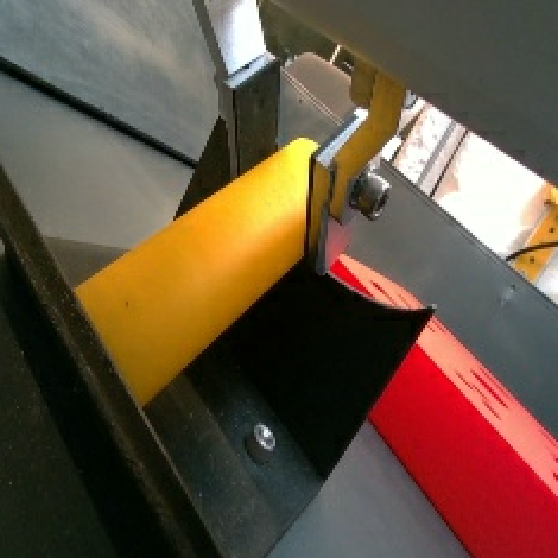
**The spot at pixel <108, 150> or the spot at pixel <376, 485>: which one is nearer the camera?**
The spot at pixel <376, 485>.

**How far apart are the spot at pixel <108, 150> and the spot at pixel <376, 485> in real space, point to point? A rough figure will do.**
Roughly 10 inches.

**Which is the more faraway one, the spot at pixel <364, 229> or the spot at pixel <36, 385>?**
The spot at pixel <364, 229>.

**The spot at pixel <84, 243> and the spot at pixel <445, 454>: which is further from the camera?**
The spot at pixel <445, 454>.

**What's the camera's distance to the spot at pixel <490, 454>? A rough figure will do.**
Roughly 8 inches.

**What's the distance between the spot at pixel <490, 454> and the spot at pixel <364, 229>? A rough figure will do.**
Roughly 16 inches.

